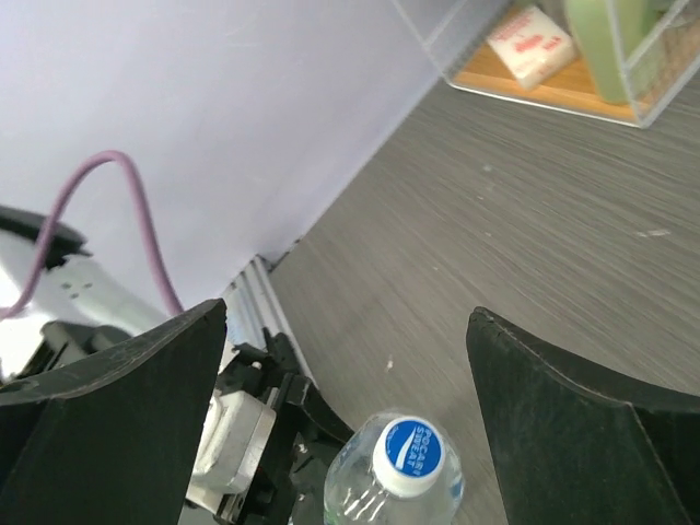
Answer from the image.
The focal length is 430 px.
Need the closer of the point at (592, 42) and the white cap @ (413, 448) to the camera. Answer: white cap @ (413, 448)
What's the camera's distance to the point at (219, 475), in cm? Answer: 18.9
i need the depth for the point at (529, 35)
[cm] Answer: 52.5
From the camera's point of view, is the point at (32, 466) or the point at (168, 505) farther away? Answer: point at (168, 505)
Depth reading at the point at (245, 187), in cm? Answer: 72.8
